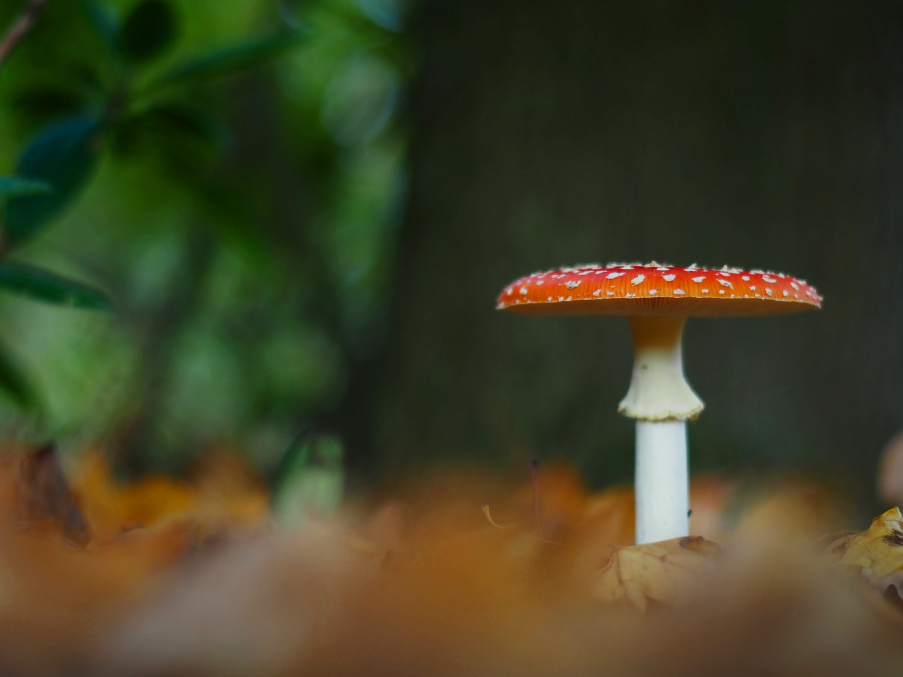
Question: How far away does the green leaf seen at (230, 59) sit from the point where this was shot? Report lengths in millimeters. No need to be exact.
Answer: ~481 millimetres

Question: nearer the camera? the mushroom stem seen at (660, 427) or the curled dry leaf seen at (654, 572)
Answer: the curled dry leaf

Question: i need the depth for the fly agaric mushroom seen at (658, 355)
Report lengths in millimeters. No need to be exact.
Answer: ~420 millimetres

Question: Tell me how far into the scene the red mushroom cap seen at (658, 291) sits, measured from the camera. Report lengths in millimeters. No need to be exact.
Answer: ~354 millimetres

Question: which of pixel (656, 172) and pixel (712, 289) does the camera see from farther away
Answer: pixel (656, 172)

